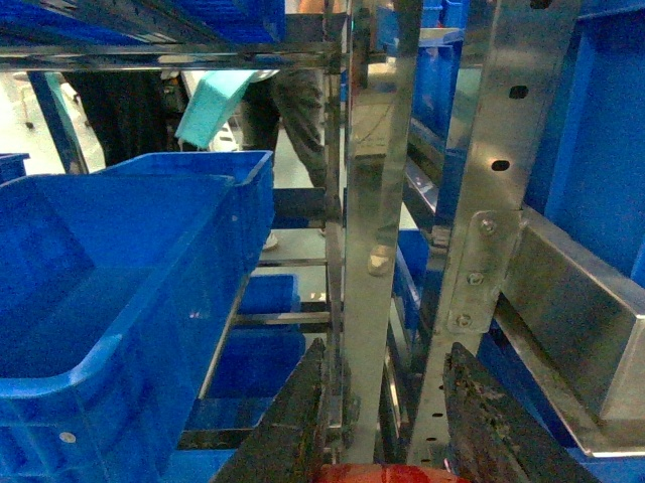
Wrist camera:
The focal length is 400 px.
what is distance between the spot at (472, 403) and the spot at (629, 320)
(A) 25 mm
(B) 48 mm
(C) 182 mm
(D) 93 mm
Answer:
C
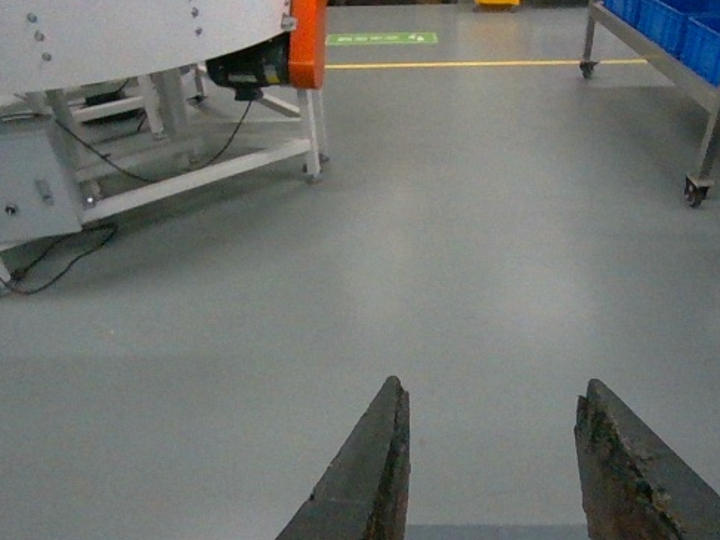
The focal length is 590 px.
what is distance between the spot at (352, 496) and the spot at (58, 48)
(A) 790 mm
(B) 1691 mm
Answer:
B
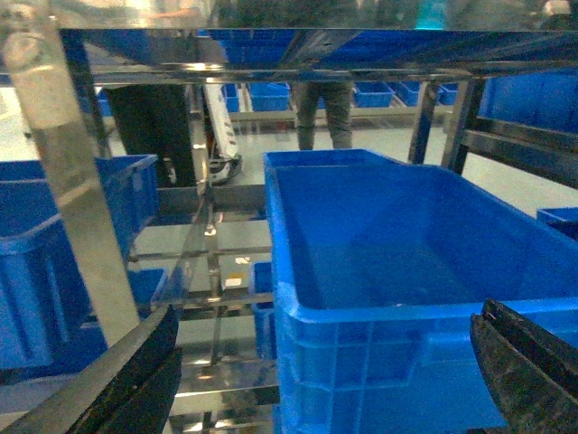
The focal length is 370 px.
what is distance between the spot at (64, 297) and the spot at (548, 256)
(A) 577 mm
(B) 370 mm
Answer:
A
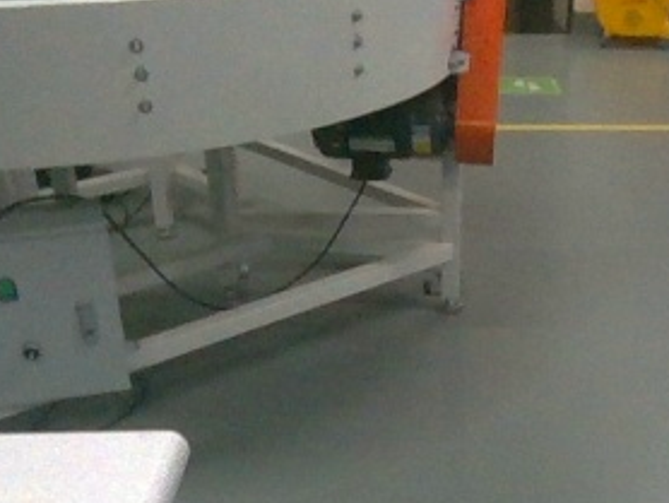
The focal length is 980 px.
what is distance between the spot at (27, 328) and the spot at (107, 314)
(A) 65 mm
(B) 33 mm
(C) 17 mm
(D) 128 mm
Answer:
D
